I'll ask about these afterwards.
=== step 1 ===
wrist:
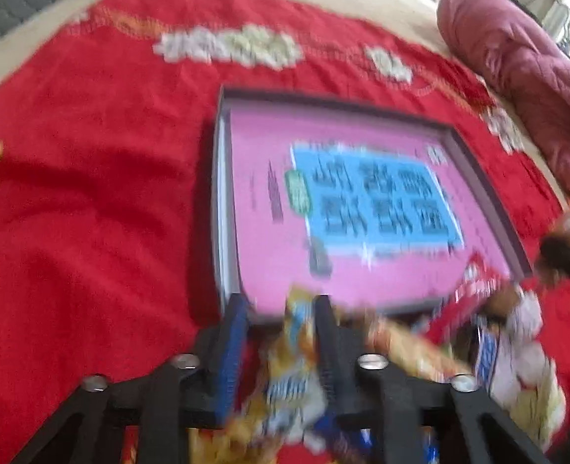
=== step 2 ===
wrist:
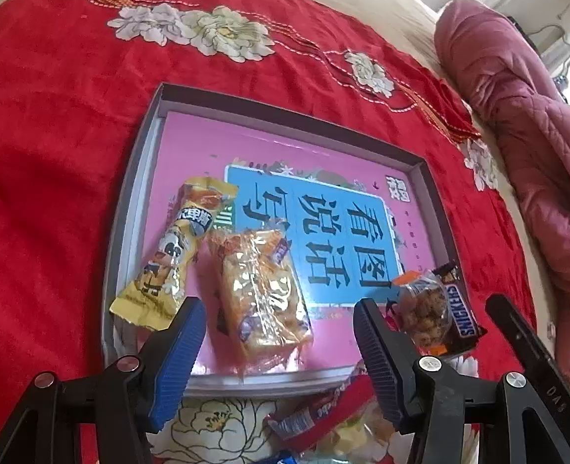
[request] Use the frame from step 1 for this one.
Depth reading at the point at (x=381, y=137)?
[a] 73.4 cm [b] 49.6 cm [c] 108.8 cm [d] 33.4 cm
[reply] d
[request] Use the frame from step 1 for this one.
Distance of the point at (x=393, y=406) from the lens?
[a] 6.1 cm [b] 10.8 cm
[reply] a
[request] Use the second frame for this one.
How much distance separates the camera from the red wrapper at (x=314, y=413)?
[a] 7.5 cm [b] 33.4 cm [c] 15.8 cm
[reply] c
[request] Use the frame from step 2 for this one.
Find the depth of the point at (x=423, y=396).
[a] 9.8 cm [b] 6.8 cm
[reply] b
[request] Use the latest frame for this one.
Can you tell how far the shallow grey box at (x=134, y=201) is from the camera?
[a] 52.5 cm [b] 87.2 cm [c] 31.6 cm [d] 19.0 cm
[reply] d
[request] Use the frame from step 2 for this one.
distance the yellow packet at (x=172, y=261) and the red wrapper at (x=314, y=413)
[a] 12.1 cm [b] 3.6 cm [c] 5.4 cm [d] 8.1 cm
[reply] a
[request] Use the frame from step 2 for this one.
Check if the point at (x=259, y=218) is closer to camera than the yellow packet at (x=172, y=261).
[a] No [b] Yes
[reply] a
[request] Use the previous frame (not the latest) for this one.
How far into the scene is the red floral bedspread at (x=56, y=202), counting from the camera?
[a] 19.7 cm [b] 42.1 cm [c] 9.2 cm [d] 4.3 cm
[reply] a
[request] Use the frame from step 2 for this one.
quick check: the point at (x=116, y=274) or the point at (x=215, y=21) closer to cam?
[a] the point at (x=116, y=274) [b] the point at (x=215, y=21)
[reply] a
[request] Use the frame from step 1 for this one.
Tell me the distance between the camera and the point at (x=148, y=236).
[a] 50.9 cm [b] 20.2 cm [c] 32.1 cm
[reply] b
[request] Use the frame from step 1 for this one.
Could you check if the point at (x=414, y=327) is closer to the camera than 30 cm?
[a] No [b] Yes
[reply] b
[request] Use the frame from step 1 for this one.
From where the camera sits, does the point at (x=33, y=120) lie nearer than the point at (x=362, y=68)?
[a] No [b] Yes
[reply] b
